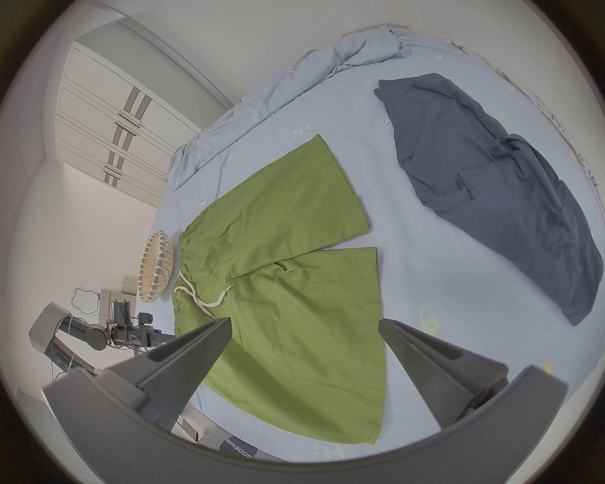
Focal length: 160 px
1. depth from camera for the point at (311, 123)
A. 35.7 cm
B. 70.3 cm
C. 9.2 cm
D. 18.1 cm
A
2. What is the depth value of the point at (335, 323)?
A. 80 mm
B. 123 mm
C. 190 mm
C
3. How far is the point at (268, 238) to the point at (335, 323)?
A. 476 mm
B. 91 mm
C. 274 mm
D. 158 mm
D
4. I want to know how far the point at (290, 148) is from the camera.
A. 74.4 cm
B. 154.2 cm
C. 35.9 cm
C
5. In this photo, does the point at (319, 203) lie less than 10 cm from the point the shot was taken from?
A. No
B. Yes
A
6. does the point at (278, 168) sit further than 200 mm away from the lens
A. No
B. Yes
B
